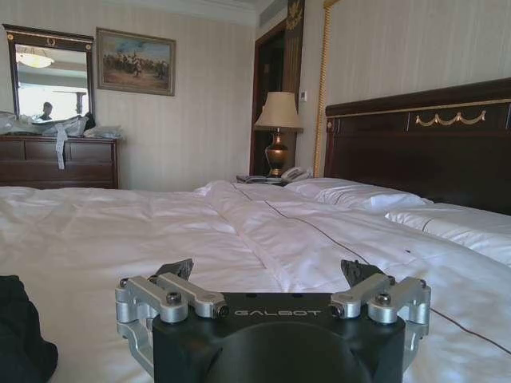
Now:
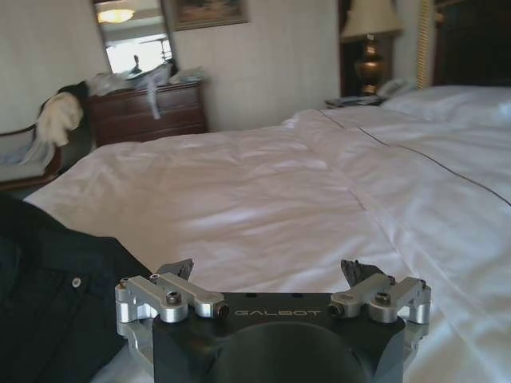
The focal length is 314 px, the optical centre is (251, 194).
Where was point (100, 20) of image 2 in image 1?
[17, 60]
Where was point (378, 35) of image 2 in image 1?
[283, 129]
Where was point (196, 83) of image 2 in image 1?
[113, 140]
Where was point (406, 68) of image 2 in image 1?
[305, 159]
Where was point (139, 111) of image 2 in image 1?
[42, 157]
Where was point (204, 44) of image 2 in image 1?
[127, 106]
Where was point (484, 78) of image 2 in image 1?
[360, 176]
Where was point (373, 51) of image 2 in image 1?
[279, 141]
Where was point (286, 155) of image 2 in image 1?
[197, 218]
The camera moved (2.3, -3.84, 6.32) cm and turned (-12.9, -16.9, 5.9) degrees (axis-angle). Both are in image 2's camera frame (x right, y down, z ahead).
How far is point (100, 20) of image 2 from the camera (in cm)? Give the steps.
Match in image 1: (17, 60)
Lens distortion: small
With the camera's turn undone = (17, 60) rotated by (12.9, 16.9, -5.9) degrees = (107, 18)
Parallax in x = 107 - 100 = 7 px, too small to triangulate
Depth ≈ 315.9 cm
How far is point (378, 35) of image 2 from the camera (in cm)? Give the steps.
Match in image 1: (283, 129)
Lens distortion: small
With the camera's turn undone = (283, 129) rotated by (12.9, 16.9, -5.9) degrees = (377, 32)
Parallax in y = 32 - 35 = -3 px, too small to triangulate
Depth ≈ 220.5 cm
